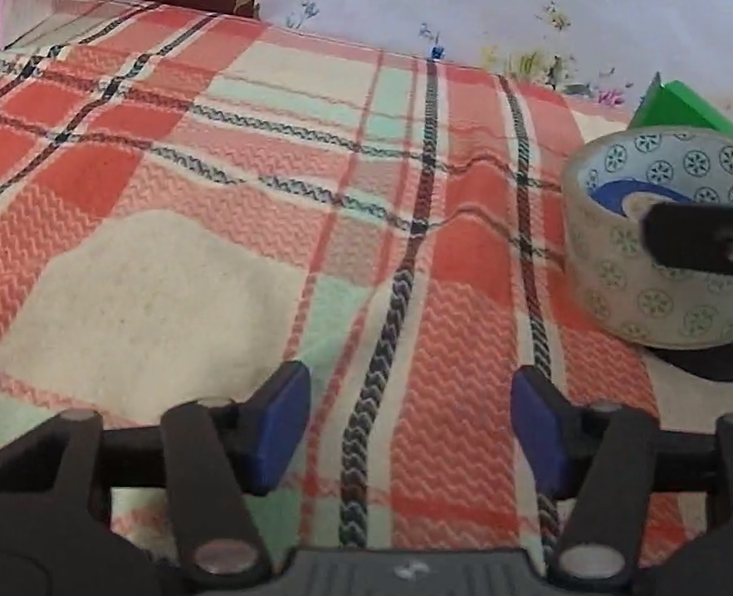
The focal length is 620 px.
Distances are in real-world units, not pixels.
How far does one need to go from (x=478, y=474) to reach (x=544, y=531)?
0.075 ft

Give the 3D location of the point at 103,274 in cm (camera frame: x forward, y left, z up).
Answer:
(17.5, 7.9, 0.6)

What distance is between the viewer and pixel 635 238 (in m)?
0.178

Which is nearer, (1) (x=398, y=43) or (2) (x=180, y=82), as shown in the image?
(2) (x=180, y=82)

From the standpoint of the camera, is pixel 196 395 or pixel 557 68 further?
pixel 557 68

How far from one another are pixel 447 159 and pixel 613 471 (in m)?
0.215

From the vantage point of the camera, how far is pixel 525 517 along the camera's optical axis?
0.475ft

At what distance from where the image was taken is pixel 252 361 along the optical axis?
0.166 m

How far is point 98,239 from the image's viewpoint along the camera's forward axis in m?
0.185

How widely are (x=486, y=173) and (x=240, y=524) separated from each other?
0.216 metres

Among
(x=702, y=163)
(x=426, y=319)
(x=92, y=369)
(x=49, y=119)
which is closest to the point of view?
(x=92, y=369)

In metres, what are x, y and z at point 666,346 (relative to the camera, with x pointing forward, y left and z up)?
(0.195, -0.102, -0.018)

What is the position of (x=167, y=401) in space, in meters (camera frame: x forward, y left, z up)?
(0.149, 0.050, -0.026)

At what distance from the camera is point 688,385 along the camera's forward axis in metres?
0.192

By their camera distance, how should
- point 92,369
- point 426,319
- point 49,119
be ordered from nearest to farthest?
1. point 92,369
2. point 426,319
3. point 49,119

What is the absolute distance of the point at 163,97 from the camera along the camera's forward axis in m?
0.266

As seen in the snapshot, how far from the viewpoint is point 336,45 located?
37.6cm

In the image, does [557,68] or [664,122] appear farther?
[557,68]

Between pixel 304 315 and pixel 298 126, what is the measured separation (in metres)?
0.120

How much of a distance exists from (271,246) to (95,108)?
0.389ft

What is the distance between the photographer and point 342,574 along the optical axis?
0.201 ft

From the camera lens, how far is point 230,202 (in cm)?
21.7
